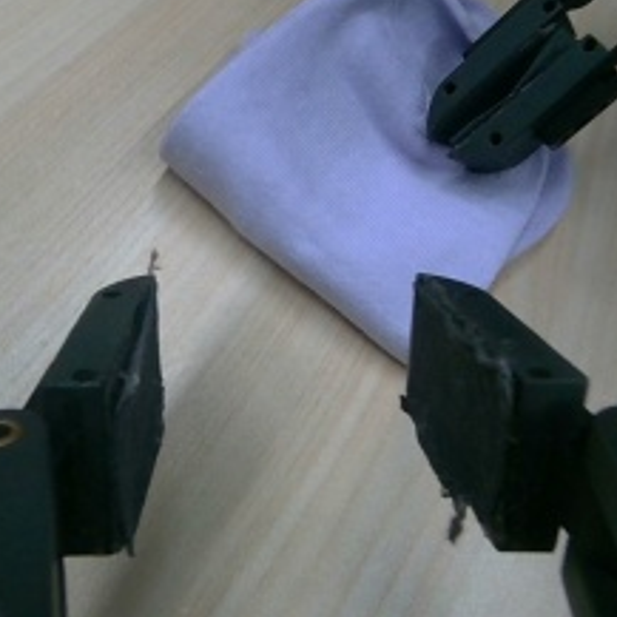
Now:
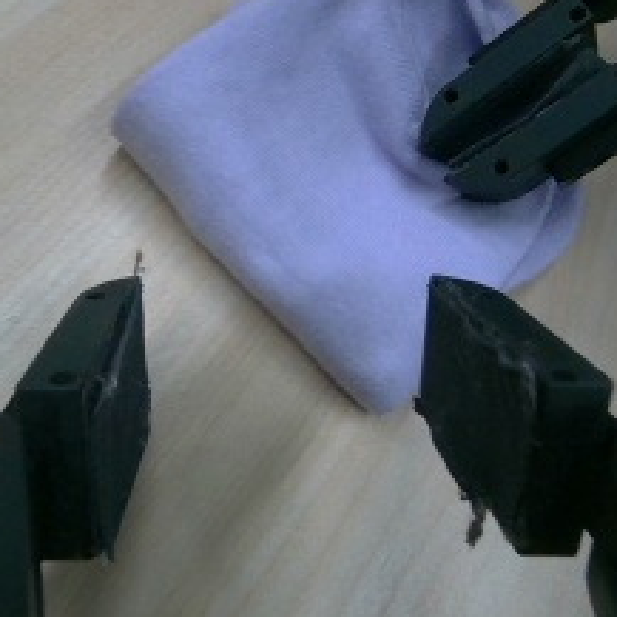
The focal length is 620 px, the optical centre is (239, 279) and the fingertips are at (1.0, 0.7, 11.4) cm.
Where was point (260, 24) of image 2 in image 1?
[277, 49]
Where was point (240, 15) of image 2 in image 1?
[261, 44]
